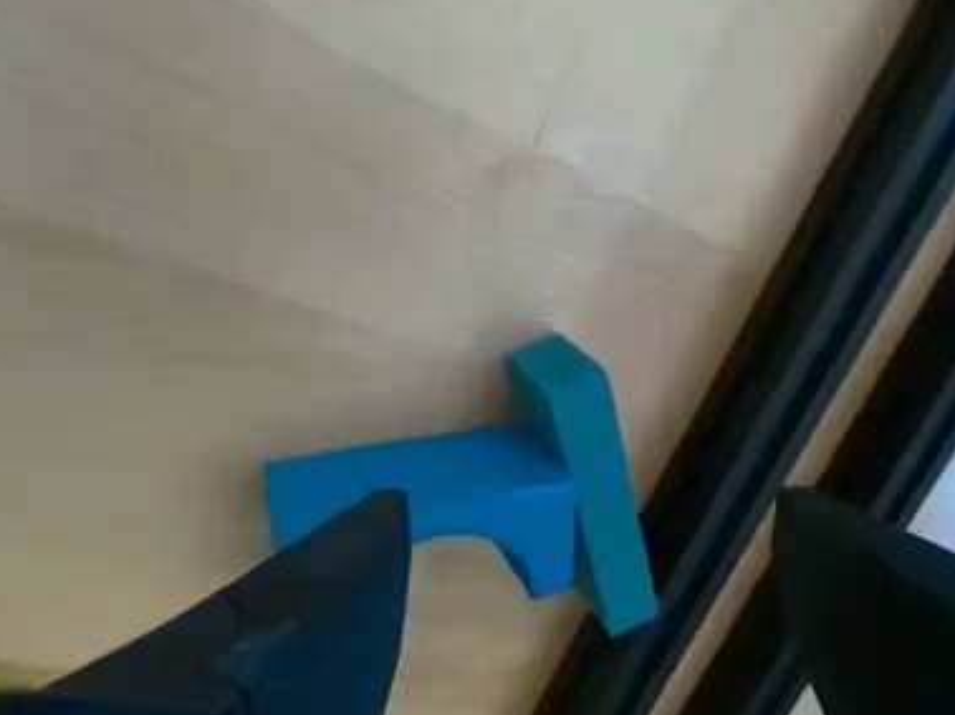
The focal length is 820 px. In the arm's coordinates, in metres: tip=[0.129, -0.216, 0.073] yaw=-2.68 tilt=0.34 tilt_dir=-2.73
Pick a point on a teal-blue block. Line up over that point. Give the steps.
Teal-blue block: at (554, 375)
Where the gripper would land: (432, 350)
Offset right in the picture ≈ 0.025 m
Offset up in the picture ≈ -0.004 m
Picture right, in the arm's axes = (cos(yaw), sin(yaw)) = (cos(-2.68), sin(-2.68)) = (-0.895, -0.445)
Picture up, in the arm's axes = (-sin(yaw), cos(yaw)) = (0.445, -0.895)
Move = offset right * picture right + offset up * picture up = 0.025 * (-0.895, -0.445) + (-0.004) * (0.445, -0.895) = (-0.024, -0.008) m
New position = tip + move = (0.129, -0.216) + (-0.024, -0.008) = (0.105, -0.224) m
Distance to move = sqrt((-0.024)^2 + (-0.008)^2) = 0.025 m
Lined up before moving (within 0.02 m)? 0.025 >= 0.02, so no
